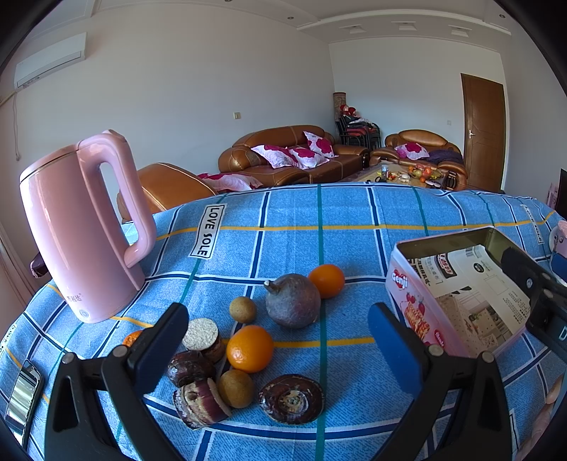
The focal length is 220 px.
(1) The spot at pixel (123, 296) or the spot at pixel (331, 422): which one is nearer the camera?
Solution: spot at pixel (331, 422)
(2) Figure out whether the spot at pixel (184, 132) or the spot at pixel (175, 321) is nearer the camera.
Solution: spot at pixel (175, 321)
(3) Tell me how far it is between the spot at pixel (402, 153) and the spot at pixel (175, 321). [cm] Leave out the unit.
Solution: 340.8
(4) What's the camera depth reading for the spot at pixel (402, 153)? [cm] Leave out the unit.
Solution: 260.3
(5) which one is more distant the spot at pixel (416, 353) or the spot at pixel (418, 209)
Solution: spot at pixel (418, 209)
